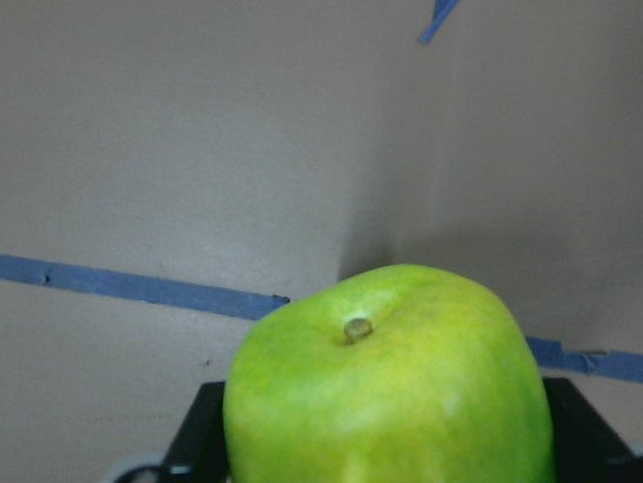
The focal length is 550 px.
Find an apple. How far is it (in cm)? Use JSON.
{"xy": [399, 375], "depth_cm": 11.7}
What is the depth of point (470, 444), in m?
0.113
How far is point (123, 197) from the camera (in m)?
0.204
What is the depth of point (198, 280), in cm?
20.3
